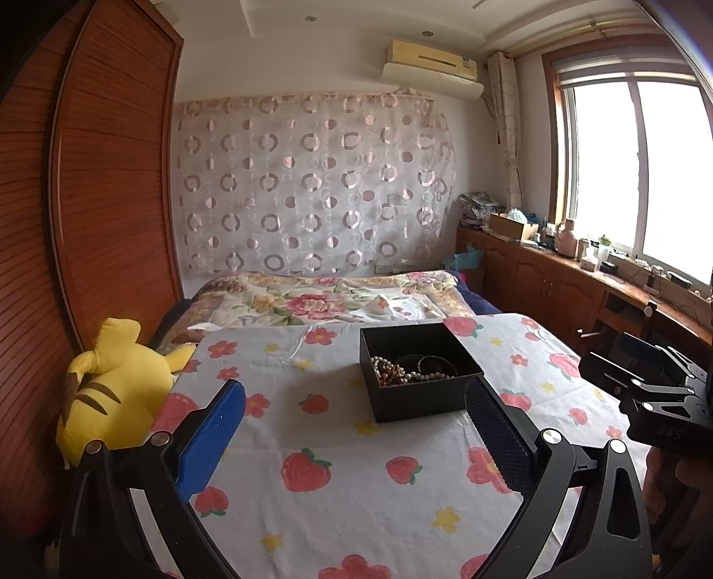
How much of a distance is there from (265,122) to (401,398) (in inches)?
85.15

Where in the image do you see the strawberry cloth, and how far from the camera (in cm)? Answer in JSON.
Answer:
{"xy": [338, 485], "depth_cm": 21.4}

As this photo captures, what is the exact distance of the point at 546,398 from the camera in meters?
0.304

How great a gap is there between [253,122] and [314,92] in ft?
1.729

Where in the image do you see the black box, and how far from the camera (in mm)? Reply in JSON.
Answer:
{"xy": [419, 372], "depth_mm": 341}

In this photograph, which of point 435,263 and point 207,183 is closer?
point 207,183

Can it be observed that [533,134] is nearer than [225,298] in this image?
No

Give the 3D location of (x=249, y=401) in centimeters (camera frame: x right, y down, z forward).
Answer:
(-13.4, 12.5, 31.1)

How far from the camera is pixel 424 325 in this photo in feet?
1.277

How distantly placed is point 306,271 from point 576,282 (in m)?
1.935

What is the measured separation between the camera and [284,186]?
75.23 inches

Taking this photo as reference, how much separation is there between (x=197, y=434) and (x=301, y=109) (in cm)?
225.0

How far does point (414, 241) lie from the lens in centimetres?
225.1

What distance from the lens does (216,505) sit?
17.5 centimetres

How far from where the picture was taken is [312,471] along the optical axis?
227mm

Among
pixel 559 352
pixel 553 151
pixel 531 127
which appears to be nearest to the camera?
pixel 559 352

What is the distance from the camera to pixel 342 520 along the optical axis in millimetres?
179

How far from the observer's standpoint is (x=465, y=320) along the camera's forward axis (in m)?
0.526

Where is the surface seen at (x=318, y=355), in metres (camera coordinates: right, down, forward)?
(-0.058, 0.080, 0.415)
